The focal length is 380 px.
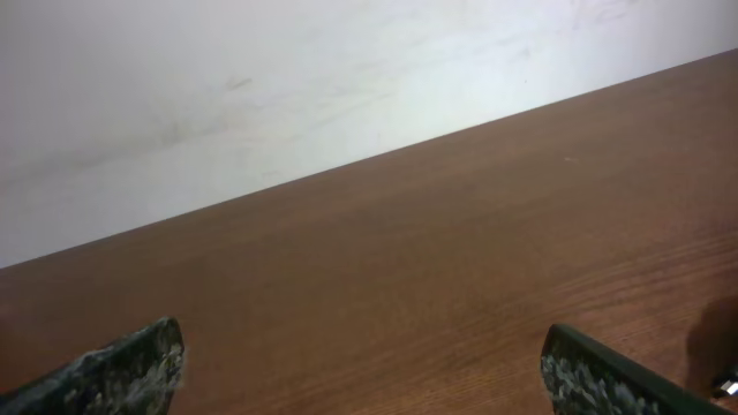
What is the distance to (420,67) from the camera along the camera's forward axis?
23.12 inches

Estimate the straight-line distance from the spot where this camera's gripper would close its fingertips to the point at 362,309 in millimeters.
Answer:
256

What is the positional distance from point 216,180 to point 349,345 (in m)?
0.41

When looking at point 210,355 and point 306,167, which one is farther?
point 306,167

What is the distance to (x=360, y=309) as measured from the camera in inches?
13.59

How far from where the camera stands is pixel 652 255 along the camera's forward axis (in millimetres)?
318

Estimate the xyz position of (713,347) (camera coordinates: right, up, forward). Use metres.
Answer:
(0.224, -0.091, 0.241)

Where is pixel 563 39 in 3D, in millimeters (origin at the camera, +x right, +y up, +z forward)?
(318, 277, 610)

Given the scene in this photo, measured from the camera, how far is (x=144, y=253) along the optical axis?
1.763 ft

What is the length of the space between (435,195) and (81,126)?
0.51m

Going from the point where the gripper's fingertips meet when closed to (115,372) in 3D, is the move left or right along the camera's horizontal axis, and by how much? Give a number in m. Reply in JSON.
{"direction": "left", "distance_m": 0.046}

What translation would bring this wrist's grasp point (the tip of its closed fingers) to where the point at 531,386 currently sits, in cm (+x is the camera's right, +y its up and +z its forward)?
(10.8, -8.5, 15.2)

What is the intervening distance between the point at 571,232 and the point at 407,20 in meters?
0.38

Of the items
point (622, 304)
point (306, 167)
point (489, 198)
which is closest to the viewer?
point (622, 304)

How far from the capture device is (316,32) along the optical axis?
536 mm

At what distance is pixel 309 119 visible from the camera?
0.59 m

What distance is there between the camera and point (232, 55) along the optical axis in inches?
20.84

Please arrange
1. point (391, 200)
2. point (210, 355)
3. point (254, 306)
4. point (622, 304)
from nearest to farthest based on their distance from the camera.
1. point (622, 304)
2. point (210, 355)
3. point (254, 306)
4. point (391, 200)

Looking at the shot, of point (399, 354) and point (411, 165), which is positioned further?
point (411, 165)

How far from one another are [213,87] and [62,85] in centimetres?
19.6

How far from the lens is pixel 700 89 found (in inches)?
22.45

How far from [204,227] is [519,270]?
1.458ft

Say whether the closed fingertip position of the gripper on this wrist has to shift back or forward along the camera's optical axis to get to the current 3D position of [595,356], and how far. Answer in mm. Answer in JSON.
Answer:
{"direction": "back", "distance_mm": 20}

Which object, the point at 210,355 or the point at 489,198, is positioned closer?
the point at 210,355

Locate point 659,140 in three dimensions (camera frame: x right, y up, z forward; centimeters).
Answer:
(37.1, 8.7, 47.5)

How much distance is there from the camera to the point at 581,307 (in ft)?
0.95

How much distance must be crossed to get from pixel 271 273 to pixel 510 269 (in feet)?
0.83
